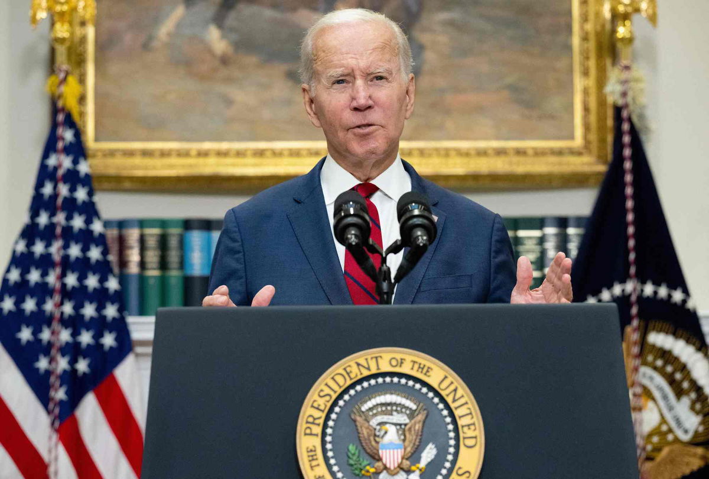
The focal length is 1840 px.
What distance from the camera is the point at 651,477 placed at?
758 cm

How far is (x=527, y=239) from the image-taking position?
797 cm

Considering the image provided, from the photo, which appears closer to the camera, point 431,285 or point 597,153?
point 431,285

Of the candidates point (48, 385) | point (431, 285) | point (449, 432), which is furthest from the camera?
point (48, 385)

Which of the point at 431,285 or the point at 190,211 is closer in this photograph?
the point at 431,285

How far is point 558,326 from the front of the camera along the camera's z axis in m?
2.66

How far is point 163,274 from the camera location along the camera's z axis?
7930 mm

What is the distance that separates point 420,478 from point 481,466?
9 cm

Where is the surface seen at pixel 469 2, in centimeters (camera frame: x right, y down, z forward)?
(54, -111, 859)

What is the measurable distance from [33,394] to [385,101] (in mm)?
3742

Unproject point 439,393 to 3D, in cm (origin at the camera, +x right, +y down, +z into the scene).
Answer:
(12, 21, 255)

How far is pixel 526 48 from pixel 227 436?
620 centimetres

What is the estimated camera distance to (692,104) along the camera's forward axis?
859 cm

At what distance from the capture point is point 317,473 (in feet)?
8.16

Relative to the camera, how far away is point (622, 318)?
26.0ft

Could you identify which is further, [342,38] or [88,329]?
[88,329]

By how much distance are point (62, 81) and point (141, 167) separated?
0.62 meters

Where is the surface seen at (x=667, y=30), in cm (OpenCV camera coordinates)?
(148, -99, 870)

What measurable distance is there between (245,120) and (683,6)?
2.17 meters

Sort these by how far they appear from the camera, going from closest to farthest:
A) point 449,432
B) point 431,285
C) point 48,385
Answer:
point 449,432 < point 431,285 < point 48,385

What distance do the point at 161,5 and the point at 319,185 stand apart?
13.9ft

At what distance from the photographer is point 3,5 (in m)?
8.41

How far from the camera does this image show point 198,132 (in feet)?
27.5
